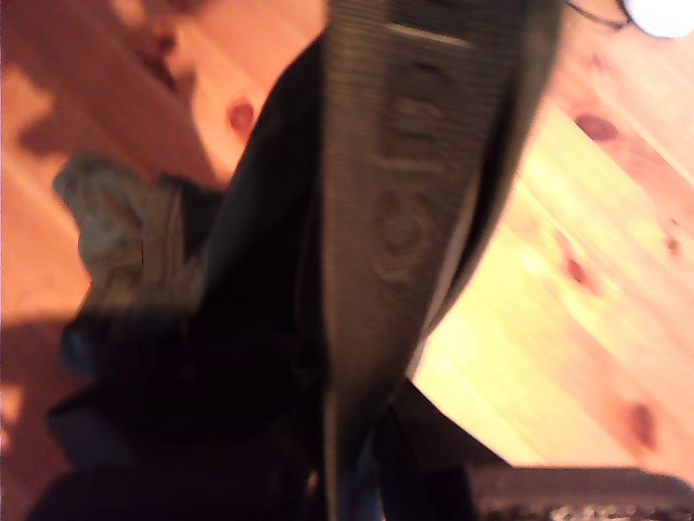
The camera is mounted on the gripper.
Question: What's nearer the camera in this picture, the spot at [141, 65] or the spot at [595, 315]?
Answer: spot at [141, 65]

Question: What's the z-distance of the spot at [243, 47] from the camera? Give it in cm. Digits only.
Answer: 33.4

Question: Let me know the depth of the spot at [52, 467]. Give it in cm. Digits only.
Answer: 22.6

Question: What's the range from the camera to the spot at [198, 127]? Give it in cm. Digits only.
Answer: 30.4

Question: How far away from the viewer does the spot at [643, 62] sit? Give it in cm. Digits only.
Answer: 46.8

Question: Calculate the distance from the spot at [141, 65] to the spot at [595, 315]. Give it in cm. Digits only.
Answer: 34.6

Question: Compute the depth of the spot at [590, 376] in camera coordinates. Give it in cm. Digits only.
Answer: 33.5

